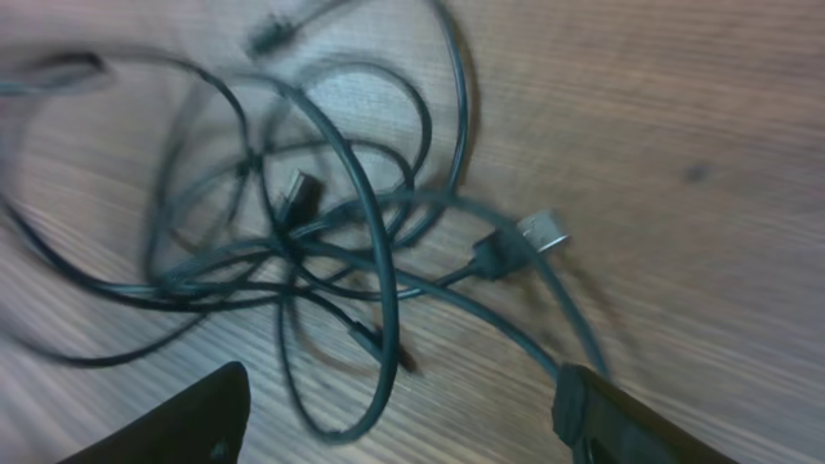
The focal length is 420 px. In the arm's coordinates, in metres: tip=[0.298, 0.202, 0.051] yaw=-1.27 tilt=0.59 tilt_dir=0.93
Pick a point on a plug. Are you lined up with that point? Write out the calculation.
Plug: at (499, 259)
Going straight down, the gripper lands at: (470, 334)
Offset right in the image ≈ 0.011 m
Offset up in the image ≈ 0.028 m
Image right, in the arm's axes = (cos(yaw), sin(yaw)) = (cos(-1.27), sin(-1.27)) = (0.296, -0.955)
Image up, in the arm's axes = (-sin(yaw), cos(yaw)) = (0.955, 0.296)
Move = offset right × image right + offset up × image up = 0.011 × (0.296, -0.955) + 0.028 × (0.955, 0.296) = (0.030, -0.002) m
Target = tip + move = (0.298, 0.202) + (0.030, -0.002) = (0.328, 0.200) m
Distance to move = √(0.030² + (-0.002)²) = 0.030 m
Lined up (within 0.02 m)? 0.030 ≥ 0.02, so no
